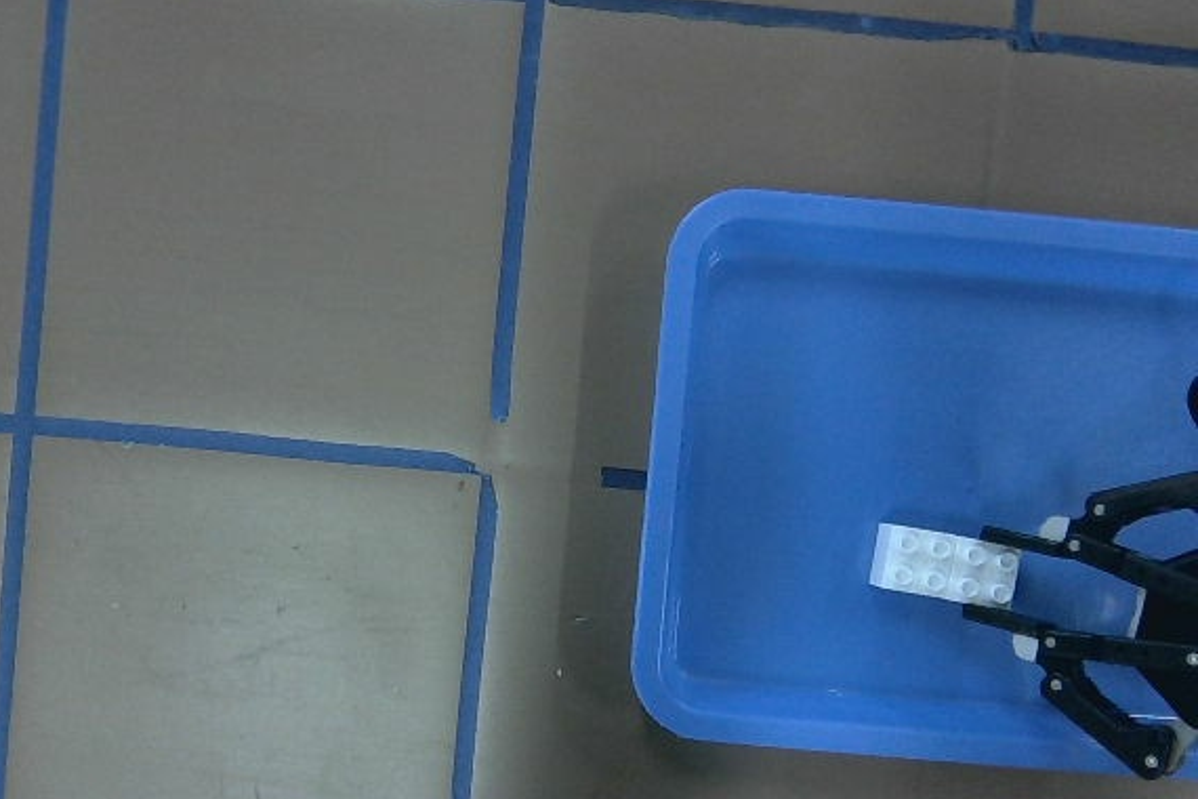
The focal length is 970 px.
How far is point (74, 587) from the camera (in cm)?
50.6
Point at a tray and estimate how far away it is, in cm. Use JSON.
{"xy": [934, 369], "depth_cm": 49.5}
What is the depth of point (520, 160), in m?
0.50
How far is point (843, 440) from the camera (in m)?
0.50
